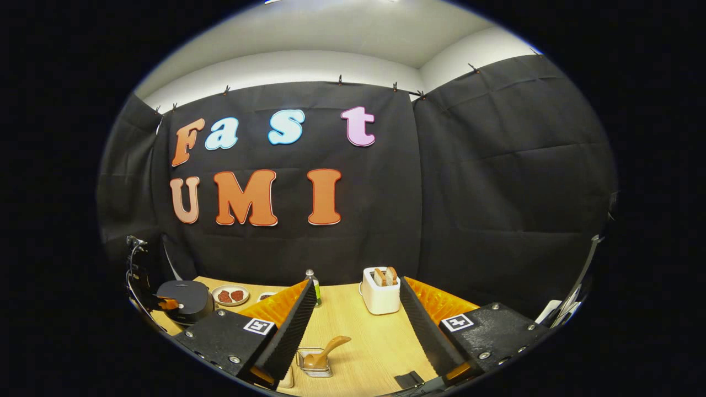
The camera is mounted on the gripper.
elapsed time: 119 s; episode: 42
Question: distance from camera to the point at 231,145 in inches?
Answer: Approximately 28.2 inches.

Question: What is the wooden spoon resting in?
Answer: The wooden spoon is resting in a small square container on the table.

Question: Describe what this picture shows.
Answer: A fisheye view shows a two-jawed gripper over a wooden table with kitchen items, in front of black curtains with colourful letters on them.

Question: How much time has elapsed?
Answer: 119 s

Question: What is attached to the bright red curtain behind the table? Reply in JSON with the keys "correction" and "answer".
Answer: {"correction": "The curtain is black, not bright red.", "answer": "Large colourful letters"}

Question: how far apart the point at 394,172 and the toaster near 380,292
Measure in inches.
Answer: Straight line: 25.8 inches.

